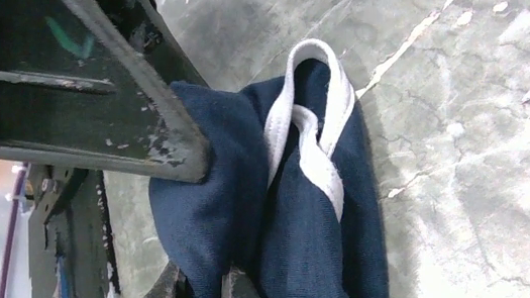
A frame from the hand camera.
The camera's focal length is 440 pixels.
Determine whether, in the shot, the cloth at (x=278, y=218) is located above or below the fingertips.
above

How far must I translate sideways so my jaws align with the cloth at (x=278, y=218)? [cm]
right by 2

